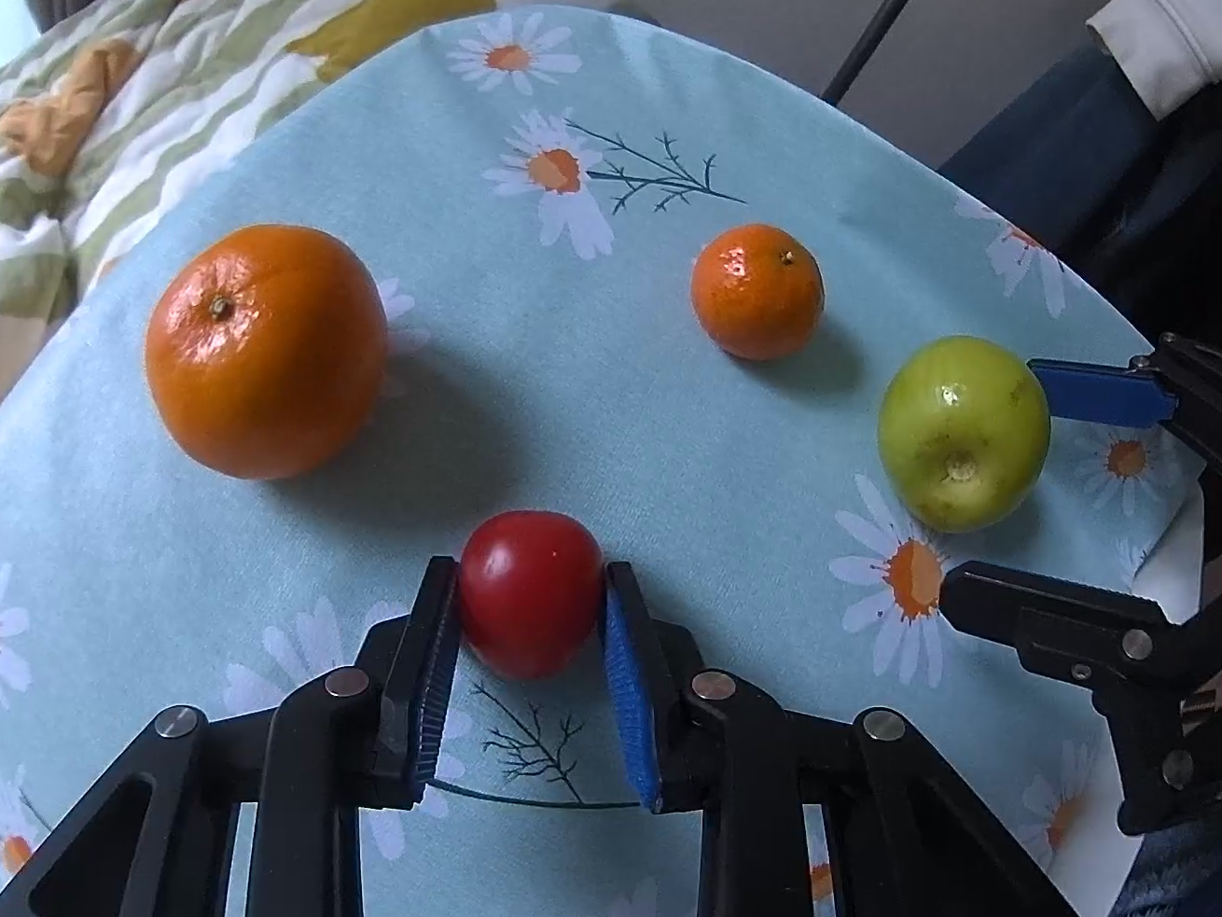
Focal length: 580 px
Which is longer in reality, the red tomato @ column 530, row 605 or the large orange @ column 265, row 350? -> the large orange
If the robot picked up the small orange @ column 757, row 289 and carried it over to the red tomato @ column 530, row 605, would it move up or down in the image? -> down
I need the image direction: is the green apple up or down from the red tomato @ column 530, row 605 in this shot? -> up
Locate the green apple first; is the daisy cloth @ column 629, row 438 on its left or right side in the image? -> left
Looking from the red tomato @ column 530, row 605 in the image, is the daisy cloth @ column 629, row 438 up or down? -> up
Which way along the image's horizontal axis does the large orange @ column 265, row 350 need to go to meet the small orange @ column 757, row 289? Reply with left or right. -> right
Which side of the image would the small orange @ column 757, row 289 move toward on its way to the red tomato @ column 530, row 605, the left or the right? -> left
On screen, is the red tomato @ column 530, row 605 positioned down or up compared with the large orange @ column 265, row 350? -> down
